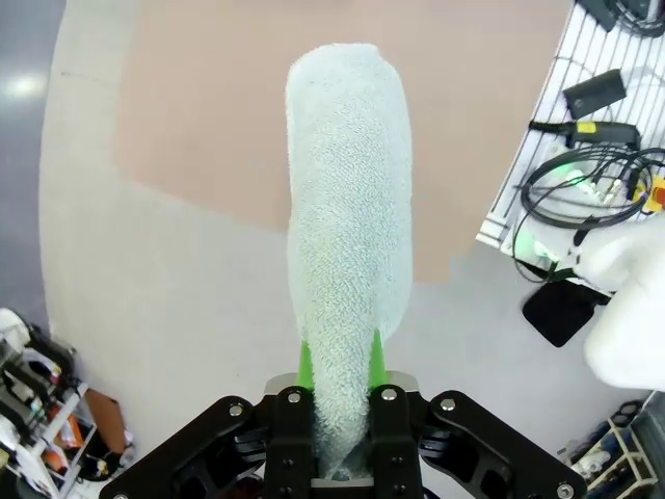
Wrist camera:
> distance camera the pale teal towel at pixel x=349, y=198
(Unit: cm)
14.5
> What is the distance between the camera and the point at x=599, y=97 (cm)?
53.7
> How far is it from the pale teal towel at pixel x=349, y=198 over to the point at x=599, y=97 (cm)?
69.1
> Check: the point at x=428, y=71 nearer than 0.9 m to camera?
yes
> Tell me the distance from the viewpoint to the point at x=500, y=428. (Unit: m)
0.090
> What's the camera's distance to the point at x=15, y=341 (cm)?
191.8
